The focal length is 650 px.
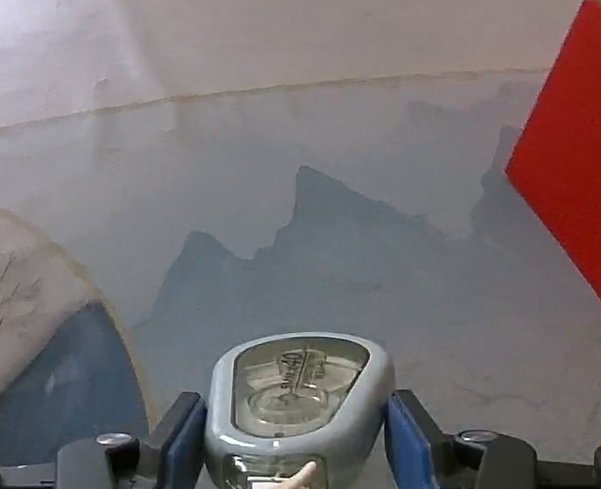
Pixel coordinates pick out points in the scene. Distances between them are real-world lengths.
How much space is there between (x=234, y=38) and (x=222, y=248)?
165mm

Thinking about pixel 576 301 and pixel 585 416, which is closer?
pixel 585 416

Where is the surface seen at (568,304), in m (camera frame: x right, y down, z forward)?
(0.119, 0.026, 0.275)

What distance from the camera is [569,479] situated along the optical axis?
0.299 feet

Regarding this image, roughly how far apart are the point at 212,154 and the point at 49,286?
10.1cm

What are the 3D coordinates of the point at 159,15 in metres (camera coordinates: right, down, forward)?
(-0.085, -0.140, 0.378)

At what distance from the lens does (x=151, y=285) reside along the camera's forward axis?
9.56 inches

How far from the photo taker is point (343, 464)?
0.420ft

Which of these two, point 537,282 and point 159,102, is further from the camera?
point 159,102

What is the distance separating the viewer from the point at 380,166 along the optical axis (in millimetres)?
315

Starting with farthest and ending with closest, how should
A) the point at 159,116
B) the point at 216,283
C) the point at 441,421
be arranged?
the point at 159,116
the point at 216,283
the point at 441,421

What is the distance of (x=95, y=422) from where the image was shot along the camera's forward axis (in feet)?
0.658

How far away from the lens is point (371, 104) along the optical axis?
35.0 centimetres

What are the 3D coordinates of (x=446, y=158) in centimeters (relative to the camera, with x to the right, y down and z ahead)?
(7.4, -4.4, 32.9)

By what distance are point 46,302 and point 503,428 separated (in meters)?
0.174

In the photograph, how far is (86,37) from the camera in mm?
350

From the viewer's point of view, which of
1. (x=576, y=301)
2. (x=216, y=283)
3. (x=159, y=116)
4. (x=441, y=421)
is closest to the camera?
(x=441, y=421)

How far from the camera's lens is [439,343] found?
9.79 inches

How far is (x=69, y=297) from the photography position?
23.2 centimetres

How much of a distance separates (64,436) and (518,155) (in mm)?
245

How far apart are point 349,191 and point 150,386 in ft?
0.435

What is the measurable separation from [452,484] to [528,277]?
0.657 feet

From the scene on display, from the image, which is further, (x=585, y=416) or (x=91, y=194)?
(x=91, y=194)
